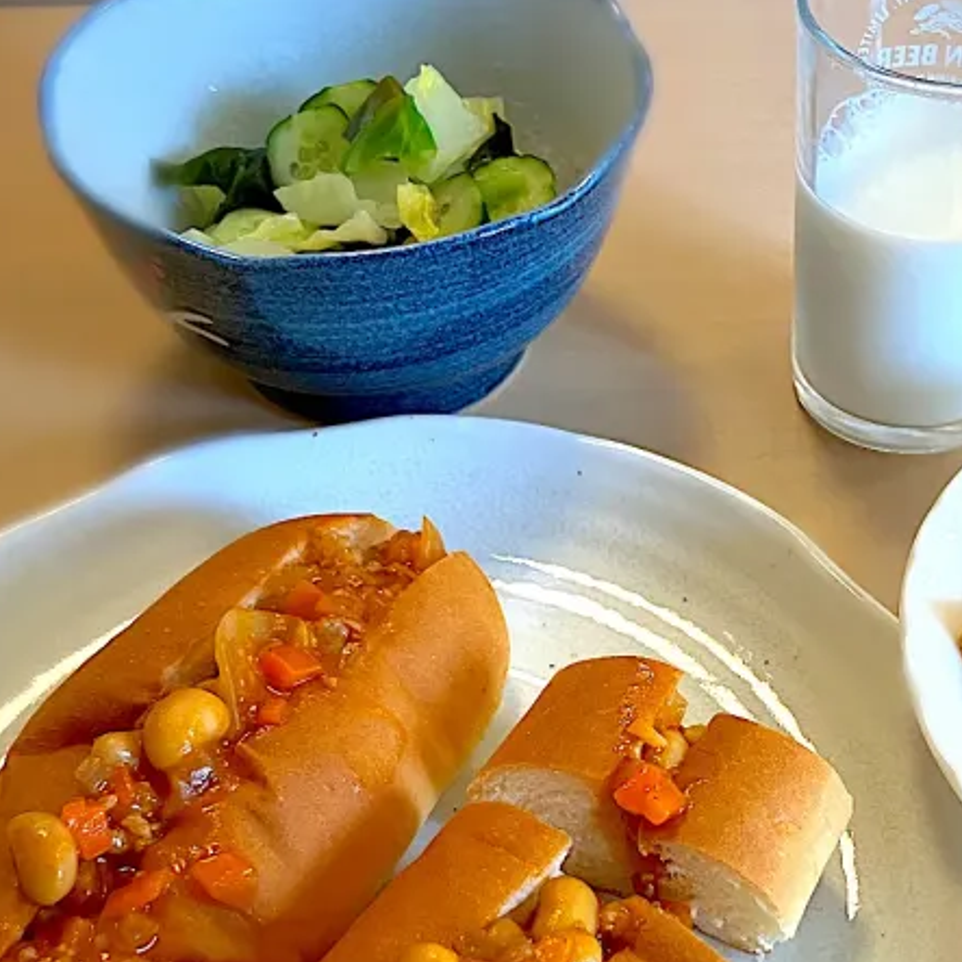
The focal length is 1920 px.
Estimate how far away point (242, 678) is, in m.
0.324
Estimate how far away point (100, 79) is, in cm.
36.6
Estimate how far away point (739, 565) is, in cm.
36.4
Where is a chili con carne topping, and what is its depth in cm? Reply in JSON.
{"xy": [129, 861], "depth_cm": 30.8}
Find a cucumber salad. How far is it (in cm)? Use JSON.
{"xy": [361, 174], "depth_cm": 36.6}
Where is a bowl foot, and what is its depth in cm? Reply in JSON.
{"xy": [389, 400], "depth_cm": 38.2}
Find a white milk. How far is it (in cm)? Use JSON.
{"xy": [923, 259], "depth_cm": 34.8}
